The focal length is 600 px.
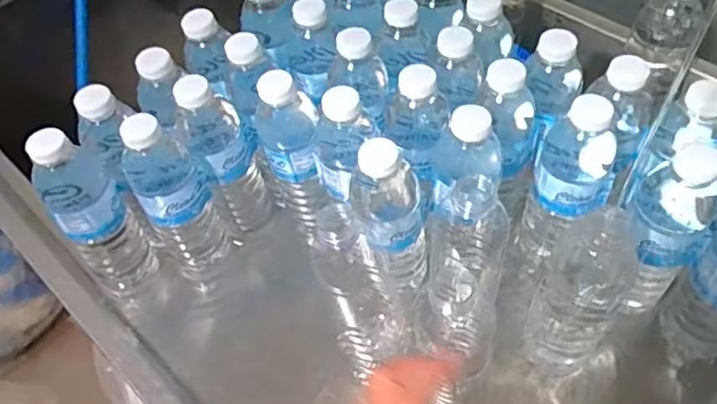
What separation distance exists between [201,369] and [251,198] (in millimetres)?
181

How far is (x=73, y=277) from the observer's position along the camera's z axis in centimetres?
66.1

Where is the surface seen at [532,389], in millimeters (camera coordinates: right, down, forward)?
(158, 170, 546)

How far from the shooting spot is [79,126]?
1.729ft

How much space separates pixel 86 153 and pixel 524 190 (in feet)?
1.352

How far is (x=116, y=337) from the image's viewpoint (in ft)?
1.993

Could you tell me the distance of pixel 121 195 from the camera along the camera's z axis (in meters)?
0.565

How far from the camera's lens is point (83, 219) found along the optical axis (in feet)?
1.753

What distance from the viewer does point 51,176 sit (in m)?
0.522

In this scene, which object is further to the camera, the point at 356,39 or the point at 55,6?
the point at 55,6

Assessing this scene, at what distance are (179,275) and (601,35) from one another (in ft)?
1.792

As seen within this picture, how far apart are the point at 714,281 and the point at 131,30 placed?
103.4cm

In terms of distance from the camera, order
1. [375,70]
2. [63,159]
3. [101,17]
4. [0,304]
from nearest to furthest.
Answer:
[63,159] < [375,70] < [101,17] < [0,304]

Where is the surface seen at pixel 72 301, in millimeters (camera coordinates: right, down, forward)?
(-306, 106, 643)

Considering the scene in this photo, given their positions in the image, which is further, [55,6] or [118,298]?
[55,6]

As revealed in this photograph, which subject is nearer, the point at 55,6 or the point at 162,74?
the point at 162,74

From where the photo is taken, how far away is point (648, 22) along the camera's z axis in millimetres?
569

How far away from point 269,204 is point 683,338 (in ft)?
1.422

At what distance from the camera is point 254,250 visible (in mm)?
666

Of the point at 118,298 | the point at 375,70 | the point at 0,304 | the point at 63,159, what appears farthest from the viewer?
the point at 0,304

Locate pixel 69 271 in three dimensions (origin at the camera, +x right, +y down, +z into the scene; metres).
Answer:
(-0.319, 0.077, 0.662)

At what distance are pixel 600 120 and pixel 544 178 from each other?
7.3 cm

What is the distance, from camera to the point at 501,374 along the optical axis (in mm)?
553
